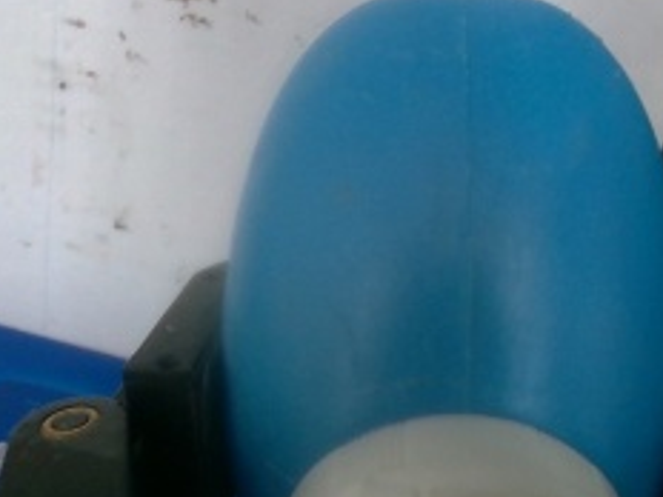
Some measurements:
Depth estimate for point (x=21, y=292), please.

Around 36.7 cm.

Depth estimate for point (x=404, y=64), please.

Around 8.1 cm.

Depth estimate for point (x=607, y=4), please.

Around 27.2 cm.

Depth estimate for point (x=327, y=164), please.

Around 7.9 cm.

